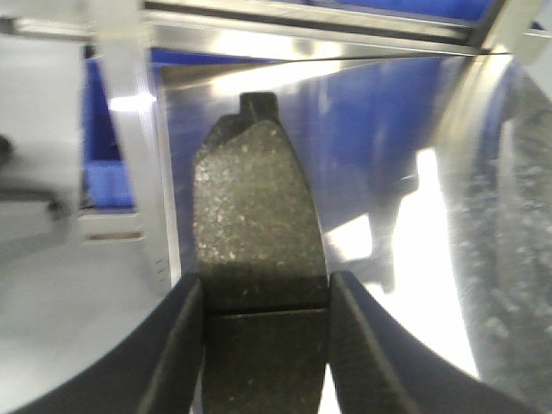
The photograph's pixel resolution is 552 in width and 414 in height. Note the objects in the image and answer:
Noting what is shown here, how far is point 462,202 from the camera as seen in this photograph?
525 millimetres

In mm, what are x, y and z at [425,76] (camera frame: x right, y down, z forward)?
(231, -202, 688)

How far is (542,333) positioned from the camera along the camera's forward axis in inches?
16.97

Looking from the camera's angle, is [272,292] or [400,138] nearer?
[272,292]

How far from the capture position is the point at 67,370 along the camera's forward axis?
114.3 centimetres

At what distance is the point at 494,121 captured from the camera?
638 millimetres

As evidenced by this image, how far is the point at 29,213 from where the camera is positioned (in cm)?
140.5

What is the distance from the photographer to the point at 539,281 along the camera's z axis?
1.538 ft

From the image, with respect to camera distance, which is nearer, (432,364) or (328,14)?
(432,364)

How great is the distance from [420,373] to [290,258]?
0.05 m

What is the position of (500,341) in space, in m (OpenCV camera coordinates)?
(0.205, 0.123, 0.417)

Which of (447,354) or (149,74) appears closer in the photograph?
(447,354)

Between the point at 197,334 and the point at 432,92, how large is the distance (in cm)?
64.5

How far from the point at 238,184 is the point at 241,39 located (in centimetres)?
55.6

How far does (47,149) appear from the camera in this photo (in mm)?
1613

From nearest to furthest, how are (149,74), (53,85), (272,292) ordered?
1. (272,292)
2. (149,74)
3. (53,85)

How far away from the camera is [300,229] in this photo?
0.12 metres

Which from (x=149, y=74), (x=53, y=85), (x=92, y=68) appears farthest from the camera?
(x=53, y=85)

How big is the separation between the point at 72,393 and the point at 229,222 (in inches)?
2.34

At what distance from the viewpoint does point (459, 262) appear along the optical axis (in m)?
0.47

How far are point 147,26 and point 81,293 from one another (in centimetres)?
92.6

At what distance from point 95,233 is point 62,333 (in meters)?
0.36

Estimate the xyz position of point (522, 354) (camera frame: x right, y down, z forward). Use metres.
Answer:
(0.223, 0.133, 0.413)
